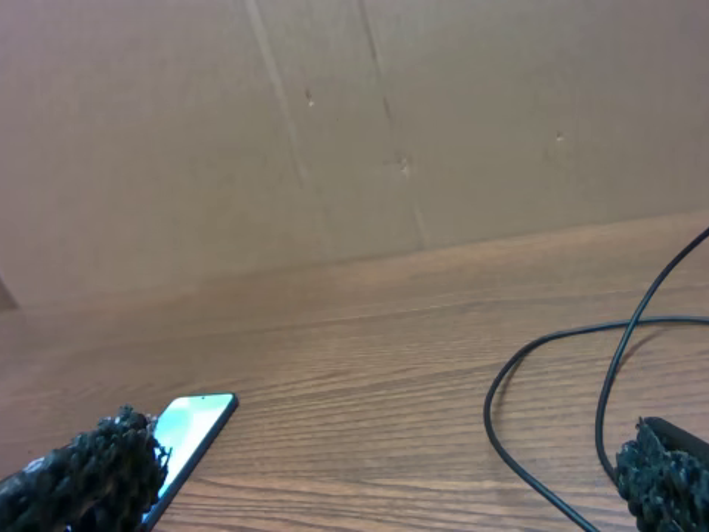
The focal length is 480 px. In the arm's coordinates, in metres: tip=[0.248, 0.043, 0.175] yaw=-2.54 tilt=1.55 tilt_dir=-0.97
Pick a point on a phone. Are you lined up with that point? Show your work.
Phone: at (191, 421)
Where the gripper would land, going straight down: below the image
Error right in the image ≈ -0.245 m
Error up in the image ≈ 0.255 m
Image right, in the arm's axes = (cos(yaw), sin(yaw)) = (cos(-2.54), sin(-2.54)) = (-0.824, -0.566)
Image up, in the arm's axes = (-sin(yaw), cos(yaw)) = (0.566, -0.824)
Move = error right × image right + error up × image up = -0.245 × (-0.824, -0.566) + 0.255 × (0.566, -0.824) = (0.346, -0.071) m
Target = tip + move = (0.248, 0.043) + (0.346, -0.071) = (0.594, -0.028) m
Distance to move = √(0.346² + (-0.071)²) = 0.353 m
Lined up (within 0.02 m)? 0.353 ≥ 0.02, so no
